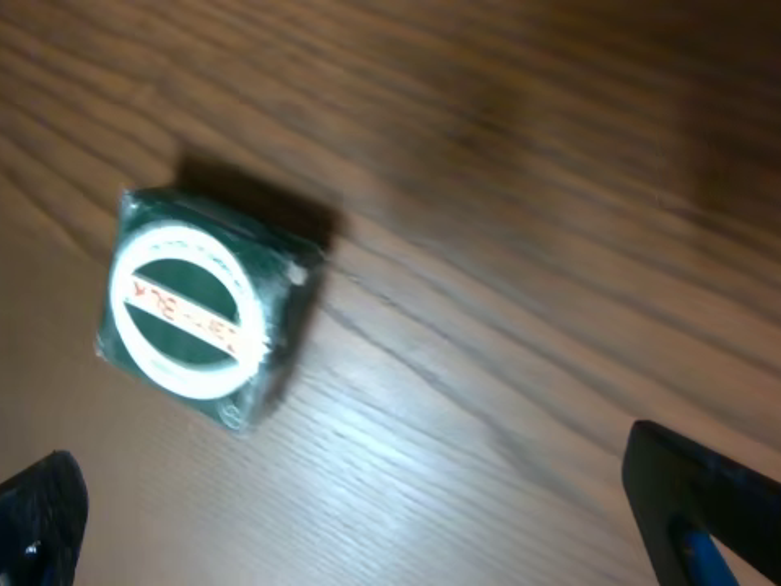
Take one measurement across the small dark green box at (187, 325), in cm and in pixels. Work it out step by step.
Physical size ≈ 6.4 cm
Opposite edges: (162, 388), (234, 211)
Size in the image = sqrt((234 - 162)^2 + (388 - 211)^2) = 191 px
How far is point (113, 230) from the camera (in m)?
0.20
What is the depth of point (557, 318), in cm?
15.1
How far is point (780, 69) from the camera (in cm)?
12.2
